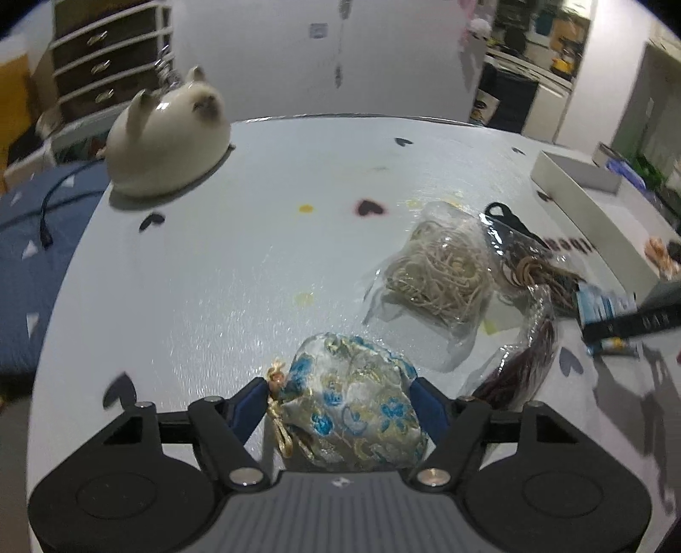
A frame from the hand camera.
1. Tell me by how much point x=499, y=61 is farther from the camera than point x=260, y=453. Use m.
1.606
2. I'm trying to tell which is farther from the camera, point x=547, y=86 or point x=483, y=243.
point x=547, y=86
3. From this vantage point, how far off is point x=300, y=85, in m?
0.879
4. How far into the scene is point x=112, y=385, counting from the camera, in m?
0.170
